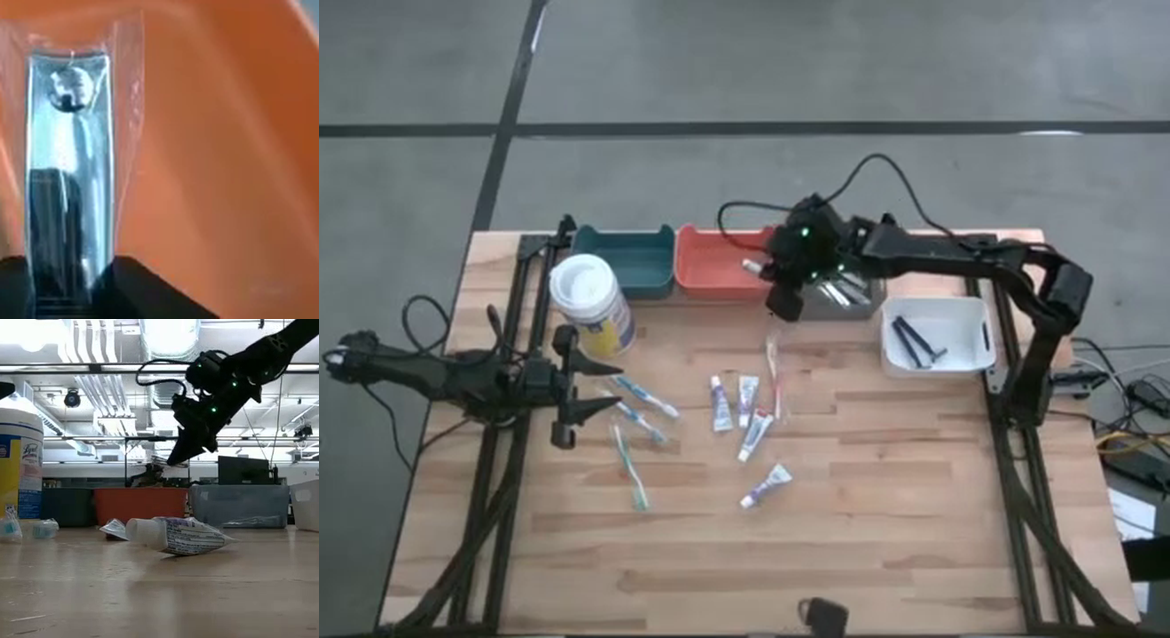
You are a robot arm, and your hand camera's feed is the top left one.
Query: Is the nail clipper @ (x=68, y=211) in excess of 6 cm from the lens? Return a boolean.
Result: true
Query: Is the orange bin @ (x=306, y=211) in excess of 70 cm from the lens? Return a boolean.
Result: false
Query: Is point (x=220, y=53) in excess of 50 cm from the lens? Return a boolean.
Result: false
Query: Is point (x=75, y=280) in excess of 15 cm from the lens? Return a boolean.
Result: false
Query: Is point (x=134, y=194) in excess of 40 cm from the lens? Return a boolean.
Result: false
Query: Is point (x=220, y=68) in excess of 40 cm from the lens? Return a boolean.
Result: false
